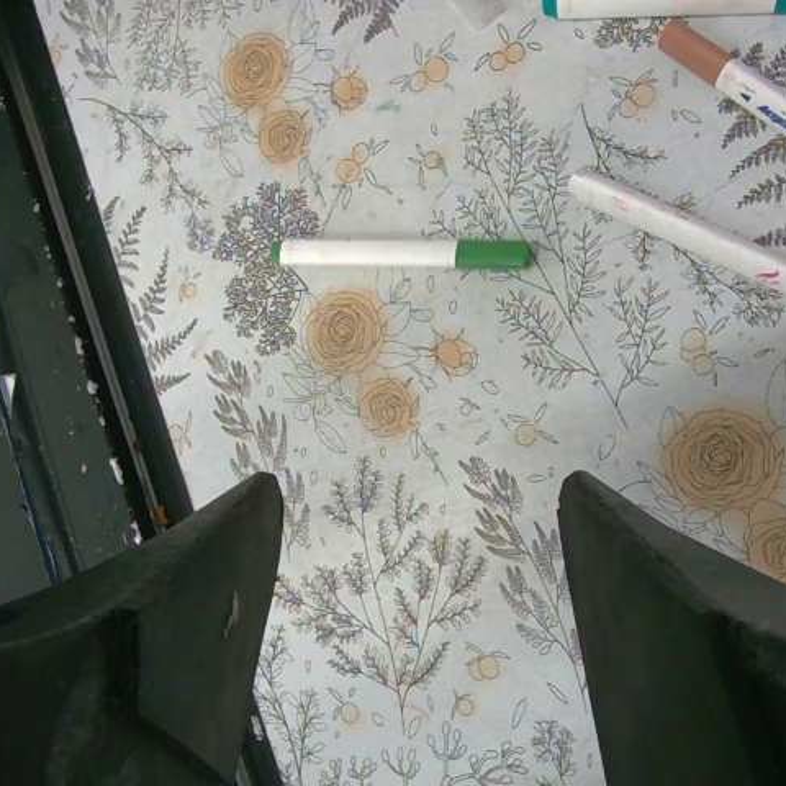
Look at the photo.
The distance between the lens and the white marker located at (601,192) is 286 mm.
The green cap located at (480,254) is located 175 mm from the end effector's fingertips.
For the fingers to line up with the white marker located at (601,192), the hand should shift 73 mm right.
